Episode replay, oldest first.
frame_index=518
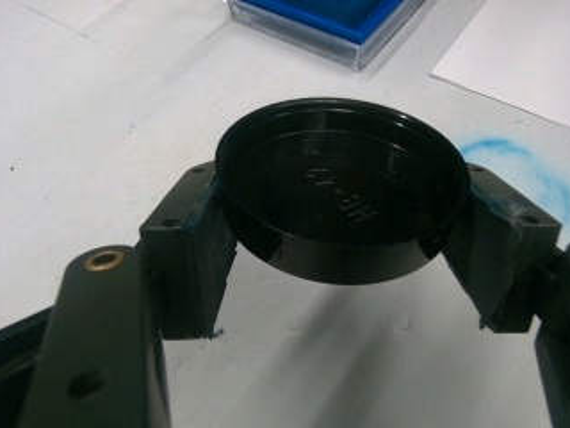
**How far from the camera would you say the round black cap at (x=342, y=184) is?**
8.8 cm

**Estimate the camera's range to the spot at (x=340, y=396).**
11.8 cm

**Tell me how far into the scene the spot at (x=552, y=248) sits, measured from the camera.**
6.2 cm

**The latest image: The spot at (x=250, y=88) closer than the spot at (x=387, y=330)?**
nope

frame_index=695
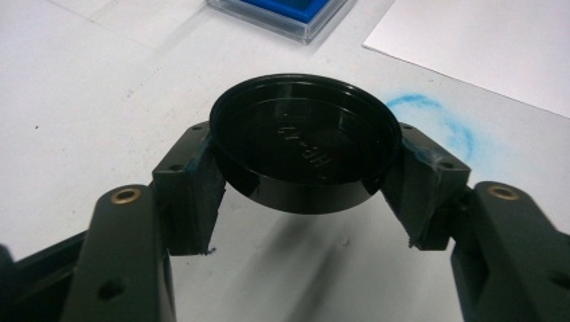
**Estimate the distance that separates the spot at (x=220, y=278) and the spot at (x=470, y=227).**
9.6 cm

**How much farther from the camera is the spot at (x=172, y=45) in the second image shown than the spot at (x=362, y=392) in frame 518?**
7.7 cm

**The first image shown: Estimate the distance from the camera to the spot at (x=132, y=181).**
17.3 cm

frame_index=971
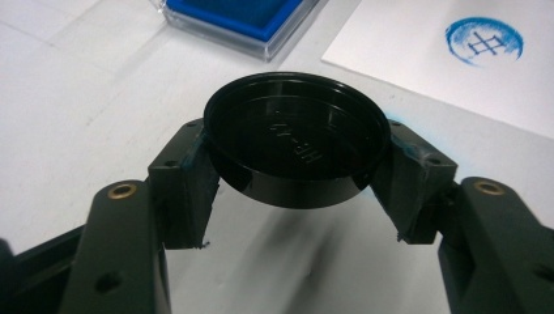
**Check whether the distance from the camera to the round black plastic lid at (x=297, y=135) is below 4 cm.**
nope

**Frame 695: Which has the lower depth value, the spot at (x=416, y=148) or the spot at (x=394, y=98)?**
the spot at (x=416, y=148)

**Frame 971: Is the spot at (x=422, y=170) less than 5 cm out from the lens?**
nope

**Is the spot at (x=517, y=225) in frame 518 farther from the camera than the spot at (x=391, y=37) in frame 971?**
nope

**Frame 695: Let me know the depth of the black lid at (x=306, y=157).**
8.6 cm

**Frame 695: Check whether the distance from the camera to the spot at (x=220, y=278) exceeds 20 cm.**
nope

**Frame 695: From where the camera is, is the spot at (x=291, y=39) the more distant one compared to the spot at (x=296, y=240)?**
yep

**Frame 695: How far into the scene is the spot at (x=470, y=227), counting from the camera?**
6.2 cm

